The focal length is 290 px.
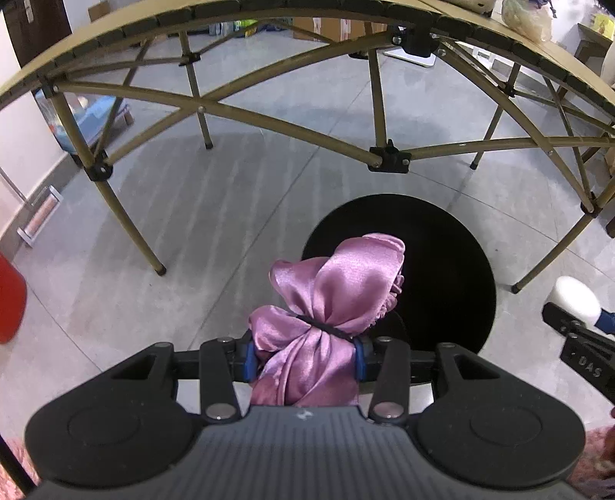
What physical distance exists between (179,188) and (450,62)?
0.705 m

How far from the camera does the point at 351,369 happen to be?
0.109m

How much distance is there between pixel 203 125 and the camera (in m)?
0.717

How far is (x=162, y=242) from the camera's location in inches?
24.58

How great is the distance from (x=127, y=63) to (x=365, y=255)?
0.490 metres

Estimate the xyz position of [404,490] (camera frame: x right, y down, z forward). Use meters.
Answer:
(0.017, 0.040, 0.035)

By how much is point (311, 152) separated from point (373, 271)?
0.727 m

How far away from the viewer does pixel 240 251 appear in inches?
24.08

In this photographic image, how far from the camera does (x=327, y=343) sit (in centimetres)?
11.4

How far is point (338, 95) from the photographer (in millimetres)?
968

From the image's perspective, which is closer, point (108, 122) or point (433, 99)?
point (108, 122)

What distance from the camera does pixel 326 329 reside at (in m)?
0.118

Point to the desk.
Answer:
(115, 34)

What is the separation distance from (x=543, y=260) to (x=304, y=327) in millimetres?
599

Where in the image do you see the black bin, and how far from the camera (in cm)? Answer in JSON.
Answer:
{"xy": [441, 269], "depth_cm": 36.3}

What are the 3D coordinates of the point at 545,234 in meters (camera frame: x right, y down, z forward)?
(0.731, -0.069, 0.651)

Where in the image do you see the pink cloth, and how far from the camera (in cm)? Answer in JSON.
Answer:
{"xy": [330, 307], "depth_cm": 12.0}

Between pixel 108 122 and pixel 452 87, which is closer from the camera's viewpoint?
pixel 108 122

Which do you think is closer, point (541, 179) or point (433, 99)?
point (541, 179)

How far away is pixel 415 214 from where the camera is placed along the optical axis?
340mm
